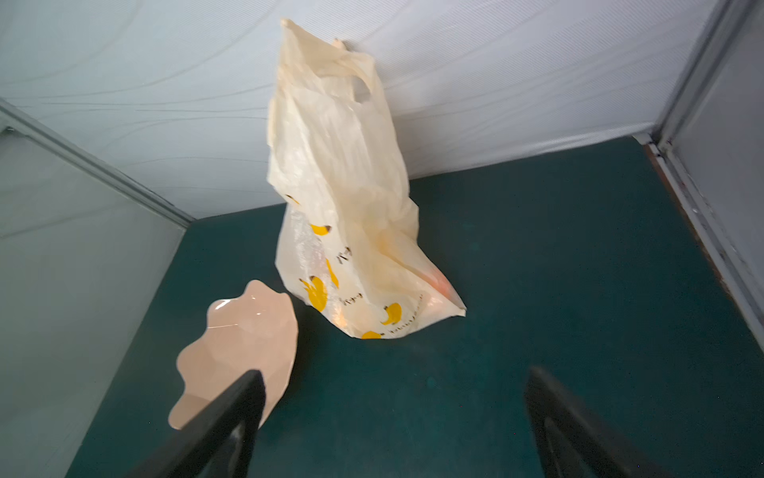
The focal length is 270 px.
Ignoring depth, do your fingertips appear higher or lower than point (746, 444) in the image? Higher.
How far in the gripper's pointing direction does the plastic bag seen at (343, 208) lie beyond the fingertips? Around 6.8 inches.
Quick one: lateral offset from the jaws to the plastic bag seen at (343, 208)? Left by 1.5 inches.
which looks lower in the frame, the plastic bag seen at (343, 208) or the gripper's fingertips The gripper's fingertips.
